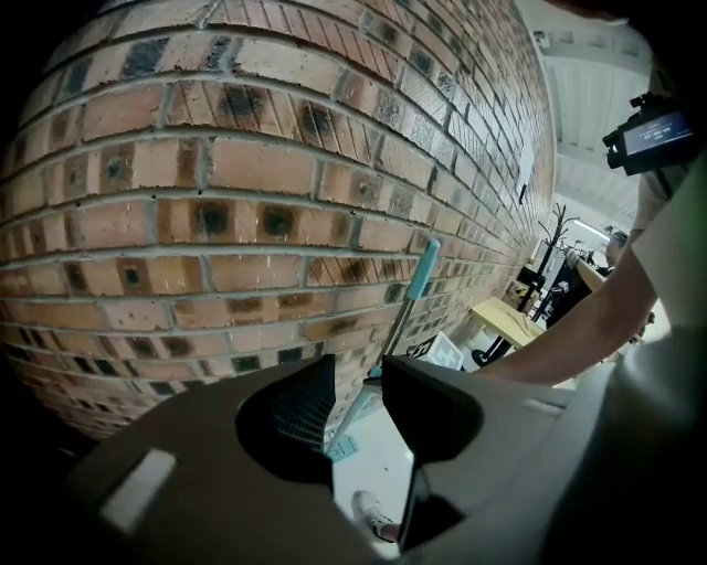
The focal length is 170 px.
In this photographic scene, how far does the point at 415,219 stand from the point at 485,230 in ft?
1.31

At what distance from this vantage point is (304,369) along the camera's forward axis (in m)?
0.07

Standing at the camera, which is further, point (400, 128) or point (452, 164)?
point (452, 164)

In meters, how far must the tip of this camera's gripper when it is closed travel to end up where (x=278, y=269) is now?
0.16

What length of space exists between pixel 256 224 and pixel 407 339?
1.809 feet

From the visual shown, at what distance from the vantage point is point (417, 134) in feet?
0.65

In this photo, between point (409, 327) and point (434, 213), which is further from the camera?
point (409, 327)

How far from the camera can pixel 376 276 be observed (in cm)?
30.6

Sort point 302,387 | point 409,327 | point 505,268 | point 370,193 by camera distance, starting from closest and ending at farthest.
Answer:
1. point 302,387
2. point 370,193
3. point 409,327
4. point 505,268

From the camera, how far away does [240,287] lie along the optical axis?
0.19 m

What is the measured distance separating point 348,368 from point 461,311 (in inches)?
26.19

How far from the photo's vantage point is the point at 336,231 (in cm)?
22.1

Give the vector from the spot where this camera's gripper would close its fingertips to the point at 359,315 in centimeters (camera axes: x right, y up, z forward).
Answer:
(0.1, -2.2, 22.8)

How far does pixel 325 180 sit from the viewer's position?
0.18m

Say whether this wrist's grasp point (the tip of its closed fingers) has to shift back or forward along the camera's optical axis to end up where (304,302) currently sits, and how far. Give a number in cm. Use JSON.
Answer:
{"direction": "forward", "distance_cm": 14.3}

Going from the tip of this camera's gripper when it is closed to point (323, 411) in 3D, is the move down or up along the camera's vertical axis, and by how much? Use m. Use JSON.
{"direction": "down", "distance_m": 0.025}

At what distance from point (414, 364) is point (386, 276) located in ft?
0.82

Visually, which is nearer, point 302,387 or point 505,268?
point 302,387

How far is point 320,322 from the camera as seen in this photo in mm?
292

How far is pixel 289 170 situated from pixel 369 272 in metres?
0.20

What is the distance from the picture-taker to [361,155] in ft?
0.60

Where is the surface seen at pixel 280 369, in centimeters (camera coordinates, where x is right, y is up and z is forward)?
(-3.6, -4.4, 7.0)

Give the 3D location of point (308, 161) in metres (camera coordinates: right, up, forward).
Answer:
(-0.052, 0.131, 0.160)

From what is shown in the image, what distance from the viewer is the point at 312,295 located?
25.4 cm

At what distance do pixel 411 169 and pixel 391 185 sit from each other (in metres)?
0.05

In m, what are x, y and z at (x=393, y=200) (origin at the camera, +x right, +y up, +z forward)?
(0.060, 0.123, 0.242)

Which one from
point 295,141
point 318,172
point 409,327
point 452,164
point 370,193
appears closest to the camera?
point 295,141
